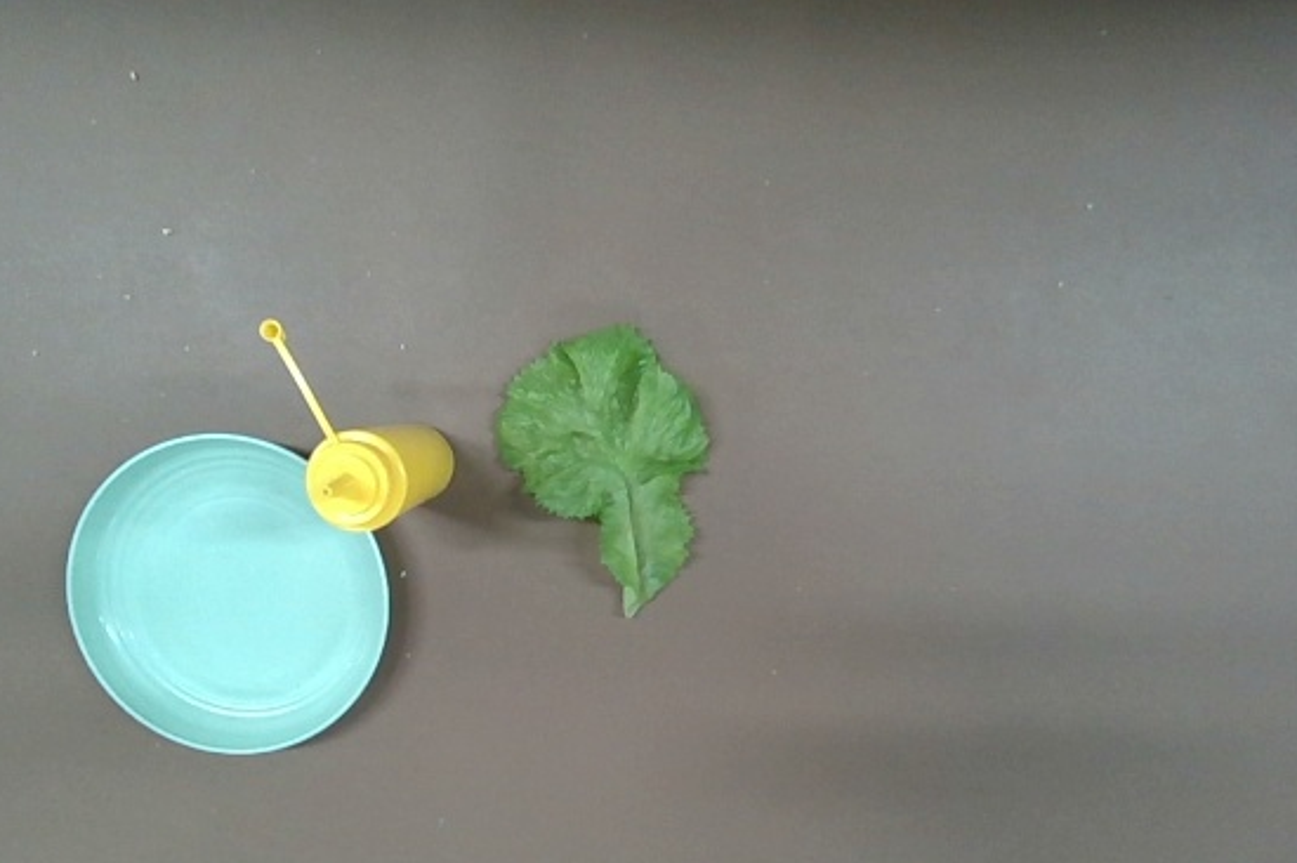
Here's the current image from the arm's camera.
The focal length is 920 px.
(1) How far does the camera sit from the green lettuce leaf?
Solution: 54.2 cm
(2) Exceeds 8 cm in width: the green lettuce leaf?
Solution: yes
